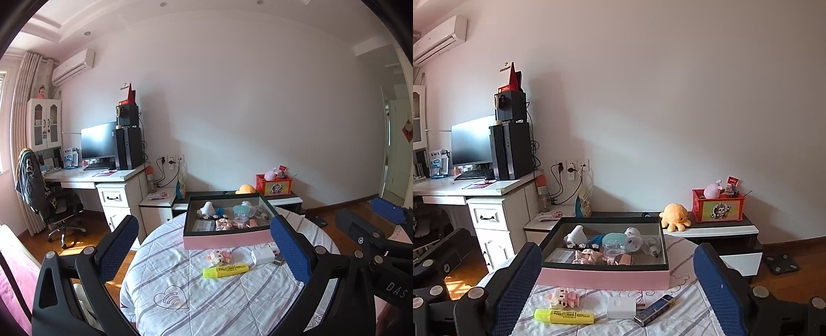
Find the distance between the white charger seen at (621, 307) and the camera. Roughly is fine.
About 1 foot from the camera.
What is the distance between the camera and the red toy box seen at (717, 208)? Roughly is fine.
Approximately 4 feet.
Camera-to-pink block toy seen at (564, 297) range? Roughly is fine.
1 foot.
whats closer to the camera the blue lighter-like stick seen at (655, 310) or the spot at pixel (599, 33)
The blue lighter-like stick seen at (655, 310), by the look of it.
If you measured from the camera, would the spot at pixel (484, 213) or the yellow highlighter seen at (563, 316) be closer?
The yellow highlighter seen at (563, 316), by the look of it.
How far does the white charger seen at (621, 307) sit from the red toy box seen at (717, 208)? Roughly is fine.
They're about 4 feet apart.
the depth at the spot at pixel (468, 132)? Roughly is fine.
Maybe 5 feet.
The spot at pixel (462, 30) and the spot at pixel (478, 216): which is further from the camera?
That's the spot at pixel (462, 30).
